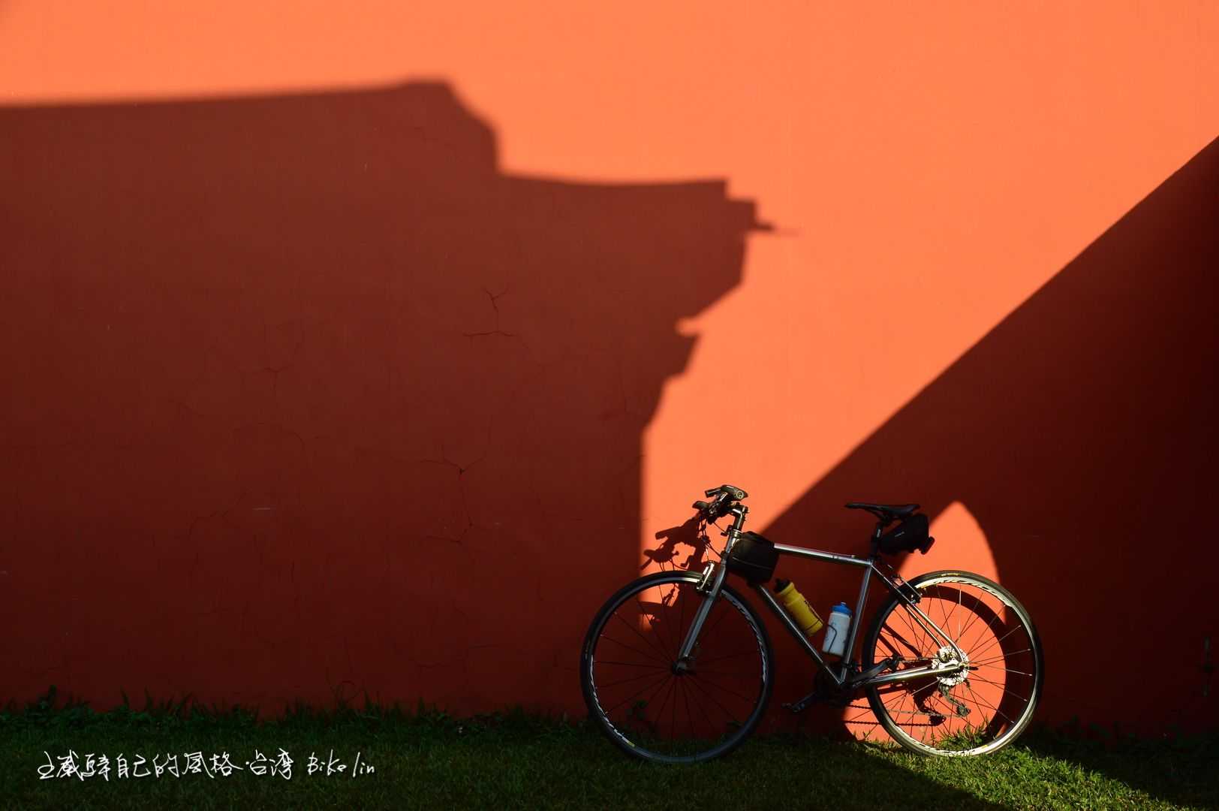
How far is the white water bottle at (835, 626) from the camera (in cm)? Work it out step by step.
Edge pixels: (843, 602), (832, 655)
Physical span: about 22.2 cm
Span in the image = sqrt((843 - 832)^2 + (655 - 602)^2) = 54 px
Focal length: about 930 px
Depth = focal length * physical span / span in the image = 930 * 22.2 / 54 = 382.3 cm
